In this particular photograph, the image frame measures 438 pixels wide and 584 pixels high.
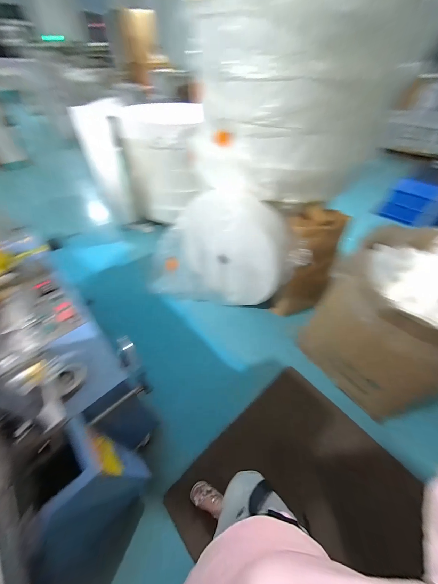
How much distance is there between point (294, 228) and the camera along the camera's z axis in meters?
1.387

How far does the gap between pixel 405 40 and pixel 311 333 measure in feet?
5.285

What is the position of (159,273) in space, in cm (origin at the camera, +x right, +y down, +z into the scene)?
(-46.1, -14.7, 165.9)

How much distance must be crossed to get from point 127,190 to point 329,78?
6.548 ft

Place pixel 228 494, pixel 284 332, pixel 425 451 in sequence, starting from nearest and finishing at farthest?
pixel 228 494 < pixel 425 451 < pixel 284 332

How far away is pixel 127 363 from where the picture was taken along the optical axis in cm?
77.2

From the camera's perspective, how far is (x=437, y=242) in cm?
127.4

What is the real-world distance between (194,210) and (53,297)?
3.383ft

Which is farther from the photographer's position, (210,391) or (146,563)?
(210,391)

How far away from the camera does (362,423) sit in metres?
1.335

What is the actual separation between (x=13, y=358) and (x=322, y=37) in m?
1.845

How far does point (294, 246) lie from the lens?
4.706 feet

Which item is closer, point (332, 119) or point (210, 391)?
point (332, 119)

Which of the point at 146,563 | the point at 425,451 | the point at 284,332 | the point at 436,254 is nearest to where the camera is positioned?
the point at 146,563

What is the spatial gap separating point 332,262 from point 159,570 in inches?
69.30

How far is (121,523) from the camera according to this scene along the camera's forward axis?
2.958 ft

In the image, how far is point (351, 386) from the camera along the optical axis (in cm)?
134.4

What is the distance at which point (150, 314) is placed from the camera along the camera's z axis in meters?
1.679

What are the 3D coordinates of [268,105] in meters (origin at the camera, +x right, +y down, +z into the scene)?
(0.290, -1.088, 1.248)

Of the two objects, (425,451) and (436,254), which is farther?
(436,254)

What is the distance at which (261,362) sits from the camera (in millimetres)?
1761

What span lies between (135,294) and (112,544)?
1.253 metres

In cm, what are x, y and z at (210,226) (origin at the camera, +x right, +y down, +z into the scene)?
(-6.3, -48.3, 158.1)
